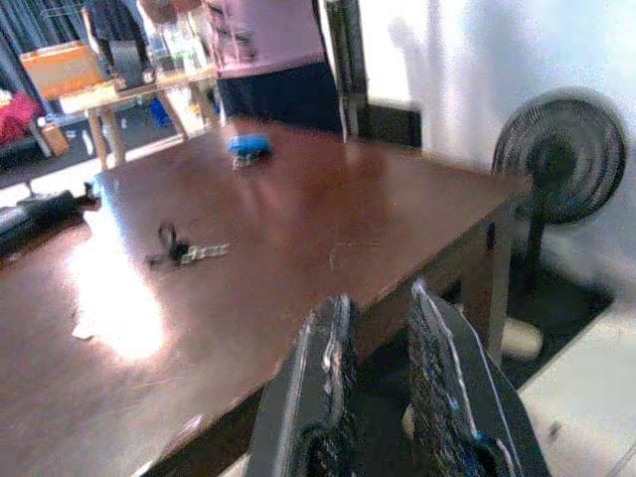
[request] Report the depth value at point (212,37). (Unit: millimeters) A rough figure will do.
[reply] Point (212,37) sits about 1063 mm away.
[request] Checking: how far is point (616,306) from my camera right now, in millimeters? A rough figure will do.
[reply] Looks like 1105 mm.
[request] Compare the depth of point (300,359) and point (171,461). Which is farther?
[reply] The farther one is point (171,461).
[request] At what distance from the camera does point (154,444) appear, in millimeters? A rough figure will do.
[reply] 263 mm from the camera.
